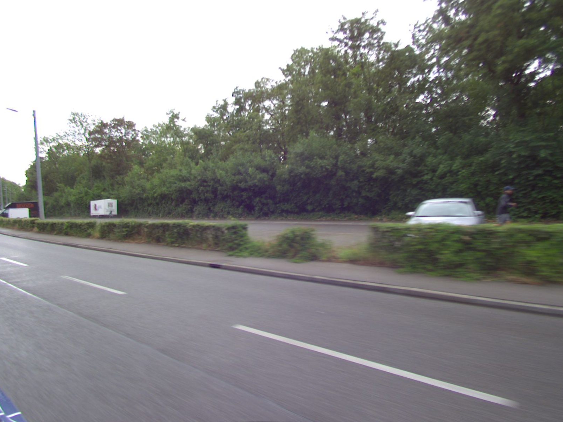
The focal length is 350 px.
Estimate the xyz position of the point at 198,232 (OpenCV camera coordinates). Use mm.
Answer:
(-3064, 792, 12801)

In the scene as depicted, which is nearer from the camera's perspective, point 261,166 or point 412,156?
point 412,156

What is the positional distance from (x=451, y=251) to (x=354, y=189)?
19.5 metres

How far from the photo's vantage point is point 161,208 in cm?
4573

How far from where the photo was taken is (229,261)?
992cm

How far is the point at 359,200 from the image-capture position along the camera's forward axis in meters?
27.5

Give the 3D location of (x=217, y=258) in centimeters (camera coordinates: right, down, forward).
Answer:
(-190, 138, 1039)

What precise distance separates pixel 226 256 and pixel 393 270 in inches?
192

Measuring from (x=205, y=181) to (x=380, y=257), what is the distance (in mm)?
31209

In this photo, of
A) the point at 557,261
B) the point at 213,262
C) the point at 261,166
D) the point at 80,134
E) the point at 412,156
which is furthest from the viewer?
the point at 80,134

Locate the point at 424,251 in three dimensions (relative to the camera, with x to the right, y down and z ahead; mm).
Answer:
(3038, 832, 7650)

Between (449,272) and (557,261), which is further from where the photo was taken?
(449,272)

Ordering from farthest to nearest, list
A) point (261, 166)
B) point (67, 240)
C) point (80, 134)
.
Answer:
point (80, 134)
point (261, 166)
point (67, 240)

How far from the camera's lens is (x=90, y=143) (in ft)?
193

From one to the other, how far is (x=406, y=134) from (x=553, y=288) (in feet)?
85.2

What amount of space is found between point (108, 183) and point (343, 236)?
54.7m

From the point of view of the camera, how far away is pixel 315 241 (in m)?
9.50

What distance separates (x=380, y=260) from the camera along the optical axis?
27.3 ft

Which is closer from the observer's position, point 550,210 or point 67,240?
point 67,240

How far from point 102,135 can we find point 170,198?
75.8 feet

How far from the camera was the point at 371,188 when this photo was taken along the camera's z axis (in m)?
26.9

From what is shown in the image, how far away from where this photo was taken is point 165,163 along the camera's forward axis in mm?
59594

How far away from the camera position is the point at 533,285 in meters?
6.28
